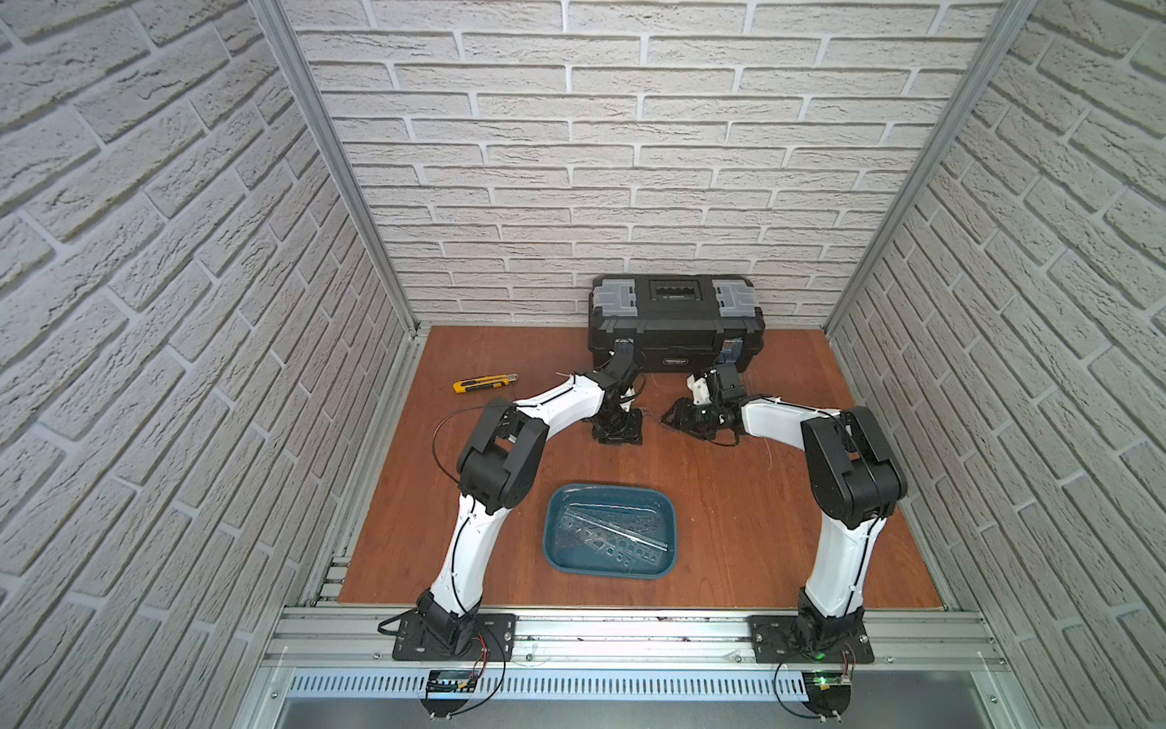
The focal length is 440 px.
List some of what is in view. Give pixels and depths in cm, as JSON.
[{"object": "clear triangular scale ruler", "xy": [620, 545], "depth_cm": 85.4}, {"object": "yellow utility knife", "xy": [483, 381], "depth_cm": 110.3}, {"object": "black plastic toolbox", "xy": [704, 324], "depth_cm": 100.7}, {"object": "teal plastic tray", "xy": [591, 529], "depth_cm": 87.3}, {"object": "aluminium front rail", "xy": [545, 640], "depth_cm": 76.2}]
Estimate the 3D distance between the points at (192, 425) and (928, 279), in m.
1.287
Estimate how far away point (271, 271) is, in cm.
72.8
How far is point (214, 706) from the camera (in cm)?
64.0
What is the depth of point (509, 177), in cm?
94.2
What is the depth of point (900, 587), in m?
0.815
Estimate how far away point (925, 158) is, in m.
0.880
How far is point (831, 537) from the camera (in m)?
0.592
